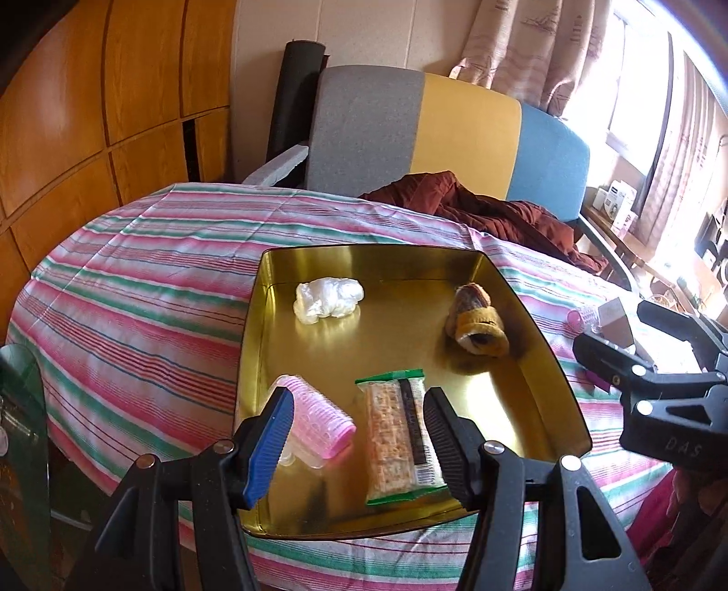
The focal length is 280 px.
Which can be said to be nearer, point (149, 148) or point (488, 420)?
point (488, 420)

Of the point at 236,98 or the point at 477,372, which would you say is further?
the point at 236,98

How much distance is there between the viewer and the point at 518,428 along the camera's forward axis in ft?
0.73

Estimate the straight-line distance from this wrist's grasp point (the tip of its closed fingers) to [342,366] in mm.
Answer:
128

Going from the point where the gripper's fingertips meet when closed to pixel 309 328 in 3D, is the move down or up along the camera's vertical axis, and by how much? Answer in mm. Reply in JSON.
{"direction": "up", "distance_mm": 24}

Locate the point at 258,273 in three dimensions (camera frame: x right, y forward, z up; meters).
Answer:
(-0.098, 0.263, 0.044)

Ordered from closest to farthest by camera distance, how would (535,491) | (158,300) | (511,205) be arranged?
(535,491), (158,300), (511,205)

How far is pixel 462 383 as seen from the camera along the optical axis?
0.836 ft

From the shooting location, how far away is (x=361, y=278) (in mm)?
339

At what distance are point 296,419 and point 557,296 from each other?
449 millimetres

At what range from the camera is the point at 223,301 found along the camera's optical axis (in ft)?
0.99

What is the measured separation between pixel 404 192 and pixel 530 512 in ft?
2.04

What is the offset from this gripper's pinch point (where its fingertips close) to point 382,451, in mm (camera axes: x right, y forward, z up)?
(18, 48, -58)

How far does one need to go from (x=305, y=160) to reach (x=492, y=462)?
3.553 feet

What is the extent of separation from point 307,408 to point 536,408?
22.8 cm

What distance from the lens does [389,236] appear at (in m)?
0.42

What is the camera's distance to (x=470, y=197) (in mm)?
599

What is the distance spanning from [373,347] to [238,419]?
15.1 centimetres

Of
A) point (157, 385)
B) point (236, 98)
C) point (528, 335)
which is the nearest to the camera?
point (157, 385)

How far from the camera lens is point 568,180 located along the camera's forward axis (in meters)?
0.78

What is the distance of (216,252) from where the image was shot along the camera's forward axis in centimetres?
36.5

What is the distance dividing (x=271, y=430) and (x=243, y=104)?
1472 mm

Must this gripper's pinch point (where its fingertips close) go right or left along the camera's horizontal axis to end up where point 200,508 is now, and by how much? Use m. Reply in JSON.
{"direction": "left", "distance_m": 0.038}

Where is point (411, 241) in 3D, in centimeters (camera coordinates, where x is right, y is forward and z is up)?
(8.4, 42.3, 12.0)

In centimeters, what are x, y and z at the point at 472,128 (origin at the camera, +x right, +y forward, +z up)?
(40.5, 75.8, 66.5)

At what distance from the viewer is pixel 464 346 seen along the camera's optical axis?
273 millimetres

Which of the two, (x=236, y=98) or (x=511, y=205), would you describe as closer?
(x=511, y=205)
